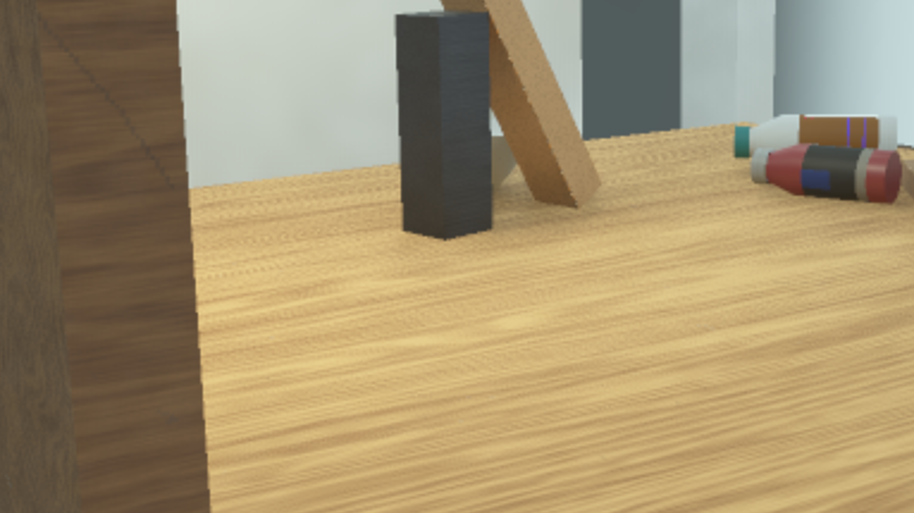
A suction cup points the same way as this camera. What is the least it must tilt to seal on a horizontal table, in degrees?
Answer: 76
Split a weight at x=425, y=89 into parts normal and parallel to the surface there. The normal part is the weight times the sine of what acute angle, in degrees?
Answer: 0
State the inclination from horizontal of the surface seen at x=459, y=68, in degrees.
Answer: 90
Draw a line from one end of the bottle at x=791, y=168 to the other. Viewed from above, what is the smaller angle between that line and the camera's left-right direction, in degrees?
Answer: 35
